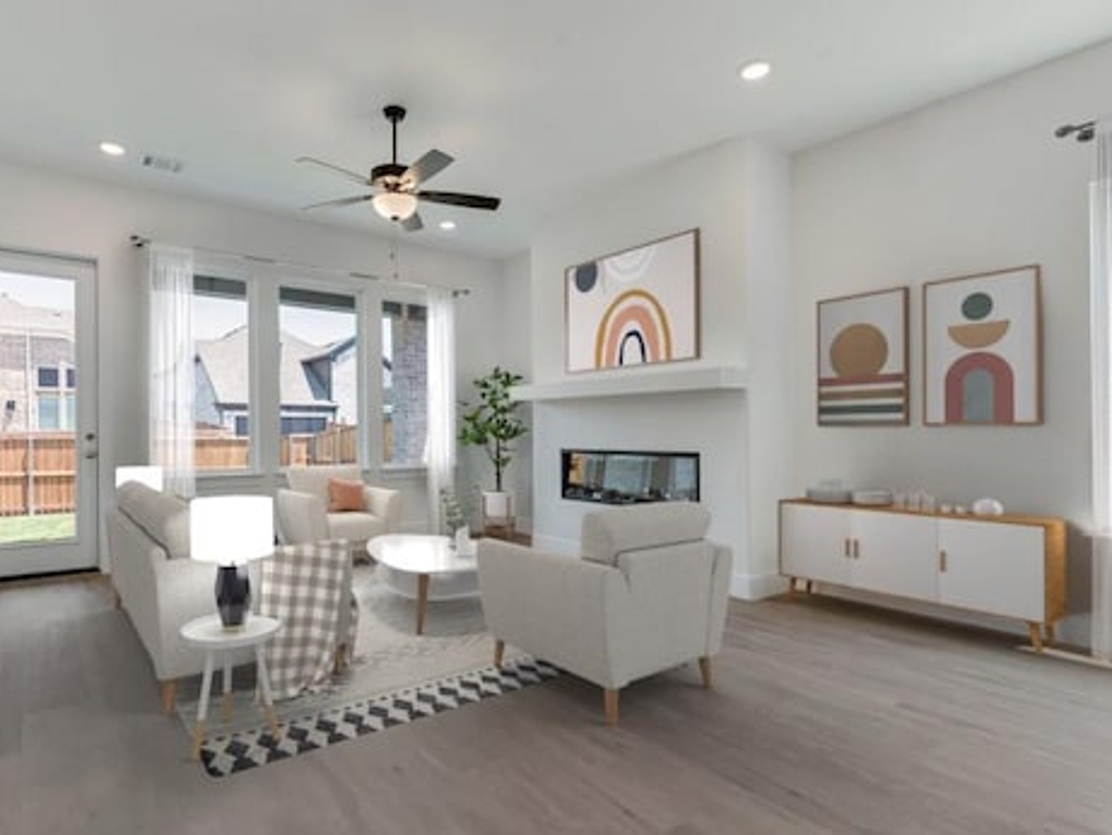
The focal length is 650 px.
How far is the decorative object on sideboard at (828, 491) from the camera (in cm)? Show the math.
Edge pixels: (804, 493), (852, 493)
True span ≈ 31.3 cm
Span in the image = 852 - 804 = 48 px
Depth = focal length × true span / span in the image = 650 × 31.3 / 48 = 423.9 cm
